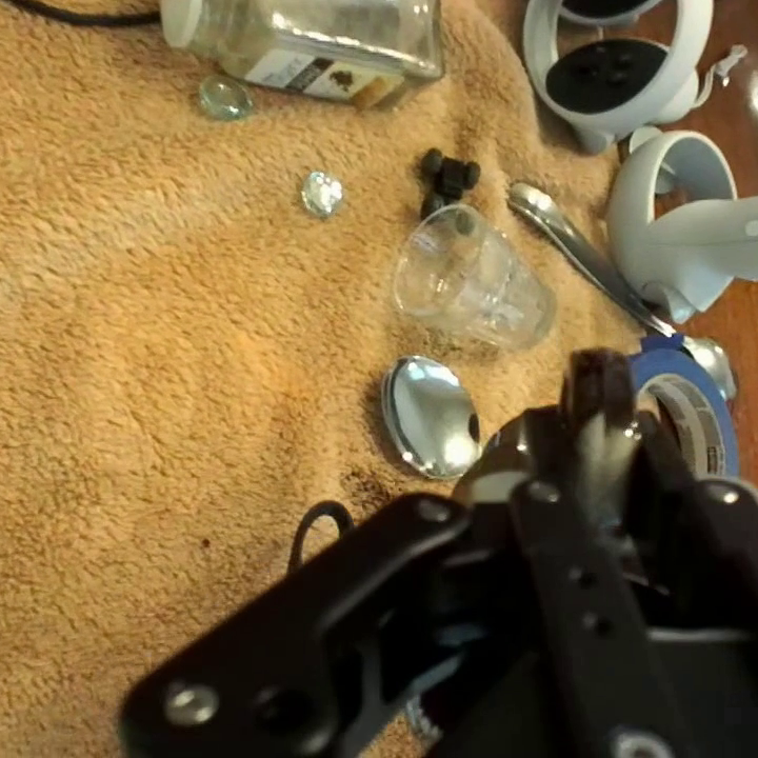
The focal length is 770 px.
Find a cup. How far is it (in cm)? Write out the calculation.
Pixel: (467, 287)
Edges: (410, 236), (532, 344)
Apparent span = √((532 - 410)² + (344 - 236)²) = 163 px
True span ≈ 7.2 cm
Distance = focal length × true span / apparent span = 770 × 7.2 / 163 = 34.0 cm
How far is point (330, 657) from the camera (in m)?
0.092
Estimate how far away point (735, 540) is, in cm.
11.0
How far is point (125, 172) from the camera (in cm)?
26.5
